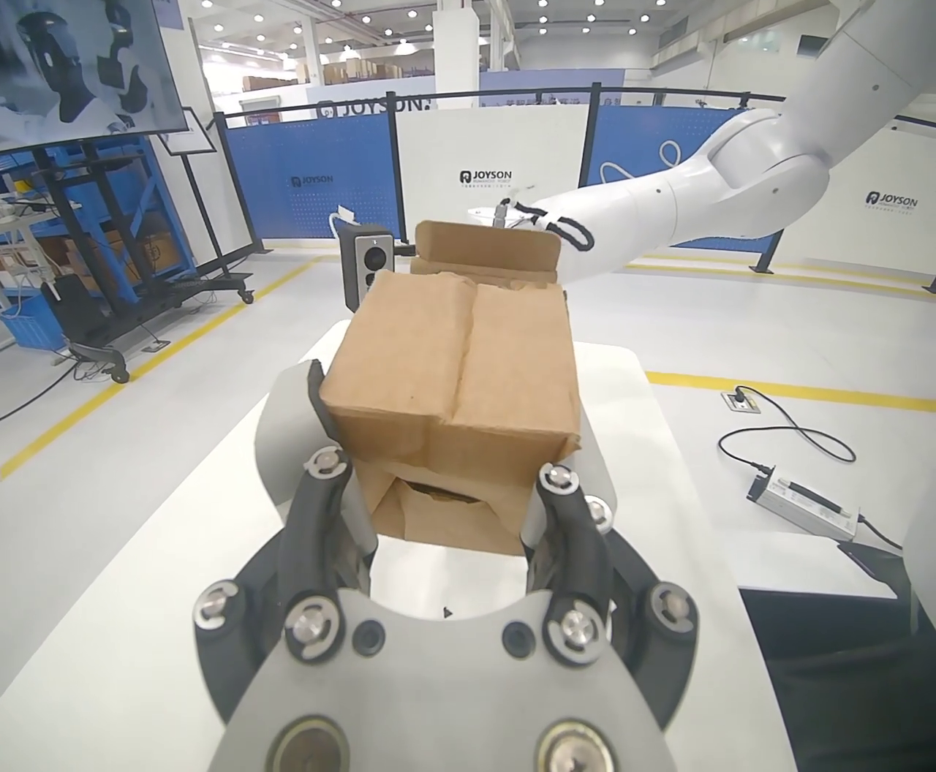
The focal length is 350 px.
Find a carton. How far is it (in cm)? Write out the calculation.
Position in the image: (450, 390)
Endpoints: (328, 373), (579, 398)
Size in pixels = √((579 − 328)² + (398 − 373)²) = 252 px
Actual size ≈ 7.4 cm
Depth = focal length × actual size / size in pixels = 350 × 7.4 / 252 = 10.3 cm
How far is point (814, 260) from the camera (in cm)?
264.8
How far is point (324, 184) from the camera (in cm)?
293.6
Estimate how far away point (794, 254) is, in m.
2.627
